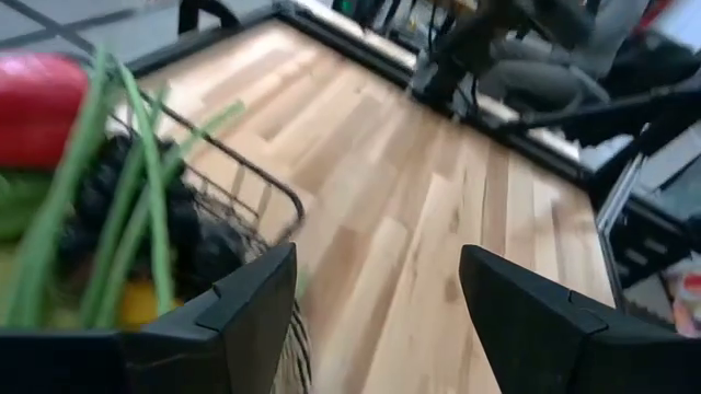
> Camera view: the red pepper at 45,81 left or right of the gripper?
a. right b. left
b.
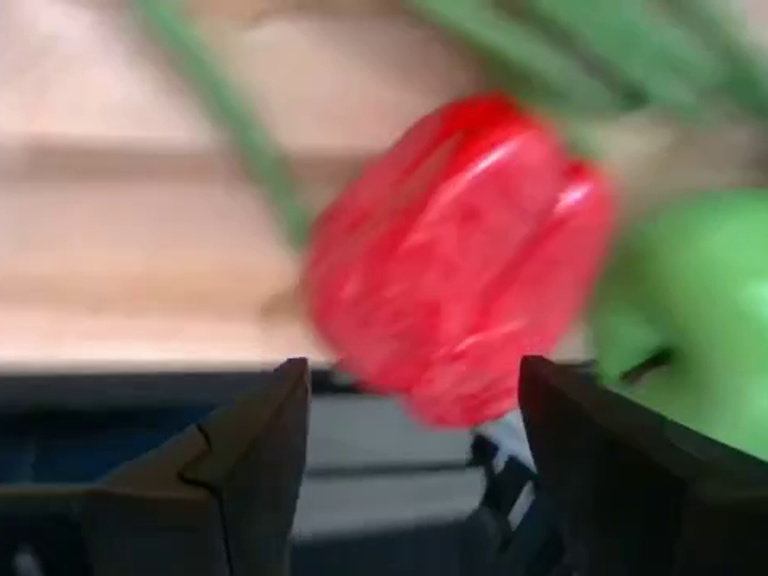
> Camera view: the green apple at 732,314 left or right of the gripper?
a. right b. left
a.
